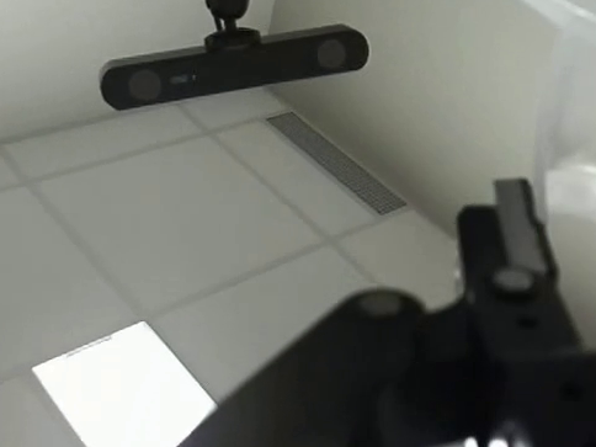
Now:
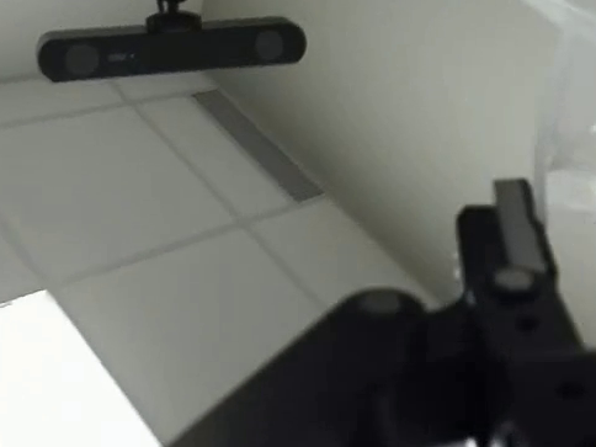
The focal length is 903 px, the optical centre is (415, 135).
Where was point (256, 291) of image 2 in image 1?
hidden
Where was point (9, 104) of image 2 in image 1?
[91, 143]
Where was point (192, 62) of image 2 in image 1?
[255, 78]
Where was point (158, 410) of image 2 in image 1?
hidden
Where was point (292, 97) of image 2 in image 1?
[365, 111]
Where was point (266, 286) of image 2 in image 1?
hidden
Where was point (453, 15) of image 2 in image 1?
[520, 13]
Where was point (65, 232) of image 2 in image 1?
[157, 264]
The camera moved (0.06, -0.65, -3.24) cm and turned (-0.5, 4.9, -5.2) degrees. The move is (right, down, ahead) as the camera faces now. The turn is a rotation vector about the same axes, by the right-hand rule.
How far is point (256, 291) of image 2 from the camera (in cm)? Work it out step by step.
In image 1: hidden, so can't triangulate
Estimated depth ≈ 310.8 cm
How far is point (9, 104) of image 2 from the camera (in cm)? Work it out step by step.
In image 1: (91, 143)
Lens distortion: small
Corrected for the turn = (91, 143) rotated by (0.5, -4.9, 5.2) degrees = (2, 101)
Disparity in x = 2 − 9 = -7 px, too small to triangulate
Estimated depth ≈ 324.5 cm
